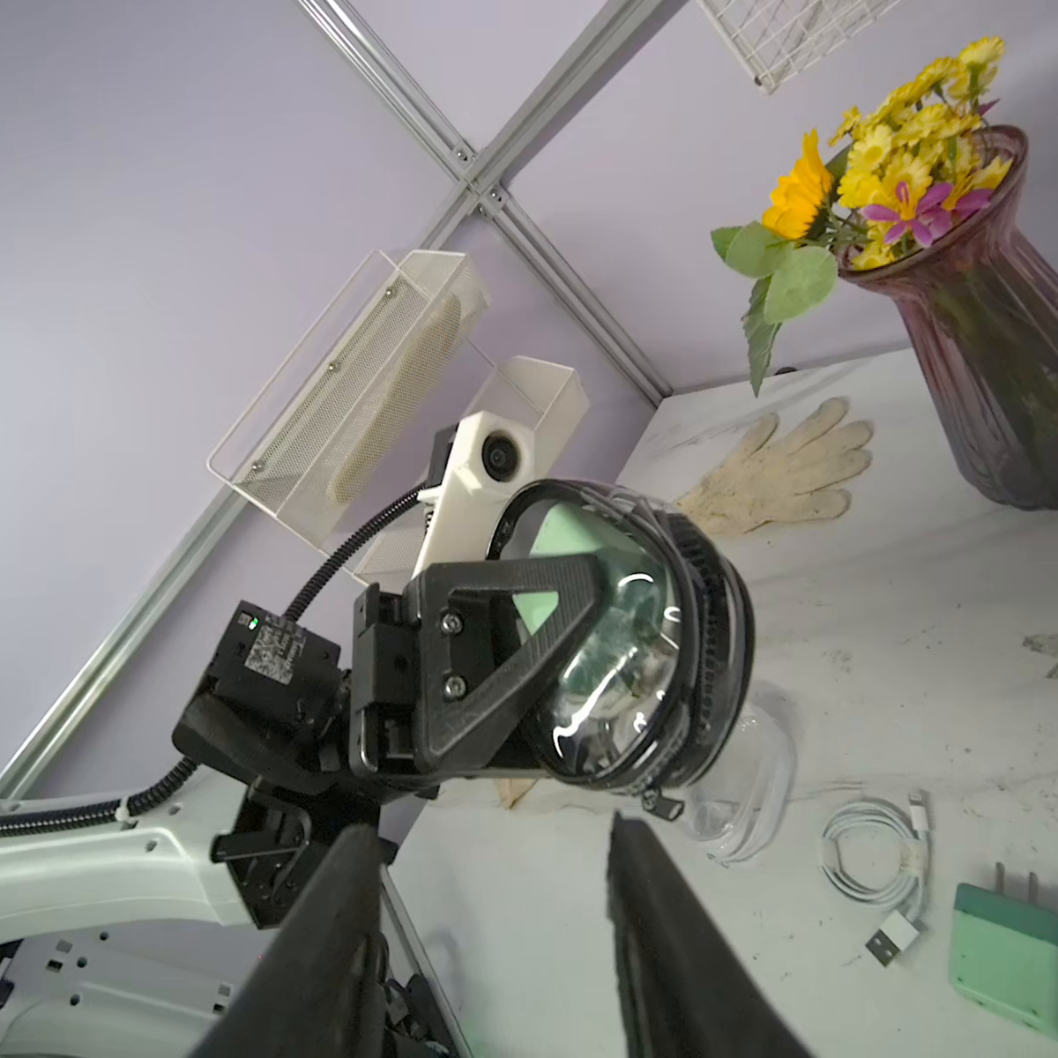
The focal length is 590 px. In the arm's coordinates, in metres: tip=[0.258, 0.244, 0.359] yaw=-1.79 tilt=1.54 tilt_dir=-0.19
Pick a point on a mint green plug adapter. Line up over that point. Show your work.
Mint green plug adapter: pixel (1012, 942)
Going straight down, the gripper lands: below the image
Gap right in the image ≈ 0.033 m
Gap up in the image ≈ 0.095 m
Image right, in the arm's axes = (cos(yaw), sin(yaw)) = (cos(-1.79), sin(-1.79)) = (-0.217, -0.976)
Image up, in the arm's axes = (-sin(yaw), cos(yaw)) = (0.976, -0.217)
Move = gap right · image right + gap up · image up = 0.033 · (-0.217, -0.976) + 0.095 · (0.976, -0.217) = (0.086, -0.053) m
Goal = tip + move = (0.258, 0.244) + (0.086, -0.053) = (0.344, 0.191) m
Distance to move = √(0.086² + (-0.053)²) = 0.101 m
Lined up already (within 0.02 m)? 0.101 ≥ 0.02, so no
